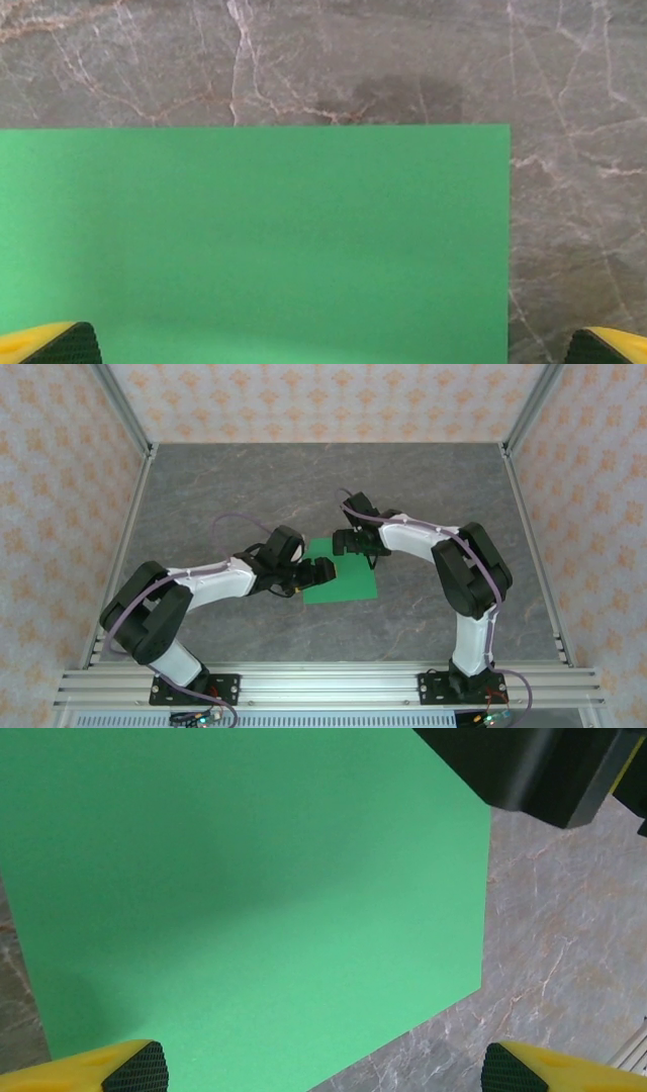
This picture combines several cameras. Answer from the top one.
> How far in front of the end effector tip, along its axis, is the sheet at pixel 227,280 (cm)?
1.2
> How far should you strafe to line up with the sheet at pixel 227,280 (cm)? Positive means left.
2.2
